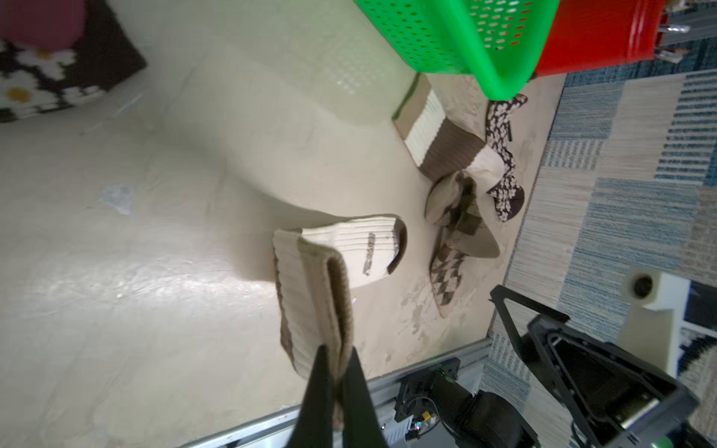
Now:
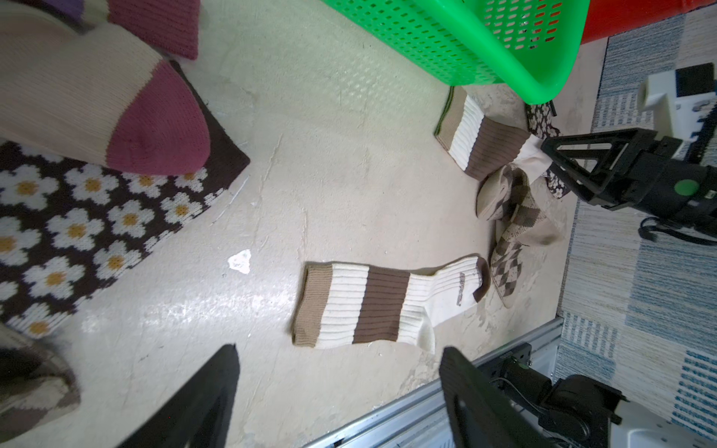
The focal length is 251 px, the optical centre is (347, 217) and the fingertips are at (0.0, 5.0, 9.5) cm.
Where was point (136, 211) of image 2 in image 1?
out of view
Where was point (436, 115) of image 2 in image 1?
[397, 99]
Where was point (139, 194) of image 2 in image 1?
out of view
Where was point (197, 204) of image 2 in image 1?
[49, 95]
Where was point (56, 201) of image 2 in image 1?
out of view
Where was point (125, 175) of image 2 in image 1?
out of view
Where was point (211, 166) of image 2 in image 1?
[83, 52]
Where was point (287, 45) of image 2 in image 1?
out of view
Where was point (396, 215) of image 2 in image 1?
[338, 194]
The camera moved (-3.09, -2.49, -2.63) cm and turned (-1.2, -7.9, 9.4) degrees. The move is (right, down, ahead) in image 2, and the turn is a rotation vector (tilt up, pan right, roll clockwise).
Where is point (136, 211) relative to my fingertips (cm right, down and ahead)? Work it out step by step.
Match in image 1: out of view, so can't triangulate
Depth ~ 14.0 cm
Right of the camera = (x - centre x) * depth / focal length = (136 - 347) * 14.0 / 251 = -11.8 cm
Down from the camera = (y - centre y) * depth / focal length = (211 - 217) * 14.0 / 251 = -0.3 cm
From the fingertips = (right, down, depth) - fingertips = (-11.8, -0.3, 14.0) - (0.0, 5.0, 9.5) = (-11.8, -5.3, 4.5) cm
Would closing now pinch that exact spot? no
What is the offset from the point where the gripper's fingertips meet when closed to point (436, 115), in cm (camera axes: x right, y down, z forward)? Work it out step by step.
Match in image 1: (397, 99)
Lens distortion: small
With the camera's turn undone = (397, 99) rotated by (1.2, 7.9, -9.4) degrees = (413, 79)
Parallax in y = 79 - 115 = -36 px
Pixels from centre = 79 - 217 = -138 px
Depth = (focal length * move down - pixels from centre * move ahead) / parallax = (251 * (-2.49) - (-138) * (-2.63)) / (-36) = (-624.99 - 362.94) / (-36) = -987.93 / (-36) = 27.4 cm
Right of the camera ~ 9.8 cm
Down from the camera ~ -10.5 cm
From the fingertips = (right, down, depth) - fingertips = (9.8, -10.5, 27.4) - (0.0, 5.0, 9.5) = (9.8, -15.5, 17.9) cm
Would closing now pinch that exact spot? no
